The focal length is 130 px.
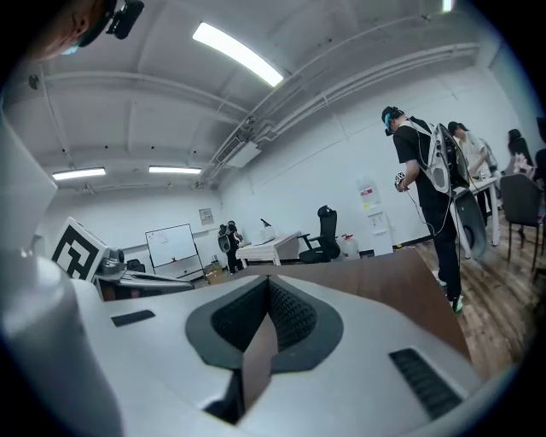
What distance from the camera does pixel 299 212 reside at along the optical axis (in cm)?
264.8

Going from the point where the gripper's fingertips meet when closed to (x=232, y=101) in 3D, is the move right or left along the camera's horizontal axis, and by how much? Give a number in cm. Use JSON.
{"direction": "left", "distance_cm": 71.5}

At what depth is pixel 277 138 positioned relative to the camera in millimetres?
2782

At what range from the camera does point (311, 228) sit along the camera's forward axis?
250.8cm

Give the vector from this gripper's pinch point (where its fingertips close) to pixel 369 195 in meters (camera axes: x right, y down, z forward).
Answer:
(1.525, -0.359, 1.558)

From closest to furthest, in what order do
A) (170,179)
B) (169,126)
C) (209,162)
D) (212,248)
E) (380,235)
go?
1. (380,235)
2. (169,126)
3. (209,162)
4. (170,179)
5. (212,248)

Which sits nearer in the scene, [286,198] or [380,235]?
[380,235]

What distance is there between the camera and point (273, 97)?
2.049 meters

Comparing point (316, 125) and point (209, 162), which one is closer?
point (316, 125)

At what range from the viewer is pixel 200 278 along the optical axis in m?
3.529

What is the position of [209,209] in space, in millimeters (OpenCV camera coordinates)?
(-2107, -199, 4300)

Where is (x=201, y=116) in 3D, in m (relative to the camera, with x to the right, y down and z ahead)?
(-1.345, -1.960, 2.027)

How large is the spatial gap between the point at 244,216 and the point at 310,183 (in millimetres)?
2205

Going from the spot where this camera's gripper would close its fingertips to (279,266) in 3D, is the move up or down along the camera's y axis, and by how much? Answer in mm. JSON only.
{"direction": "down", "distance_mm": 317}

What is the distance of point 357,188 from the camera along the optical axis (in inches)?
72.96

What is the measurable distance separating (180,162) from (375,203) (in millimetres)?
4263

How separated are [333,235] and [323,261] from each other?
385 mm

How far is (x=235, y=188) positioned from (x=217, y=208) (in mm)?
1133

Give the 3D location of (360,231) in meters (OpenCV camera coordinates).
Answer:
(1.527, 0.278, 1.909)

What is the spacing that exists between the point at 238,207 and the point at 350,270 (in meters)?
3.760

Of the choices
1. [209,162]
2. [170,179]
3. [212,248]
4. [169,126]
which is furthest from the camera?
[212,248]

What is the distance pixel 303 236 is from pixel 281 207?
3.359 ft

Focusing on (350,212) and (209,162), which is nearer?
(350,212)

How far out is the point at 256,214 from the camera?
3.499m

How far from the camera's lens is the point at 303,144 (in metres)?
2.418

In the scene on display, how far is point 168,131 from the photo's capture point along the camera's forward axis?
2.010 meters

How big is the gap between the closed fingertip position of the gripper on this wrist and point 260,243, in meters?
2.313
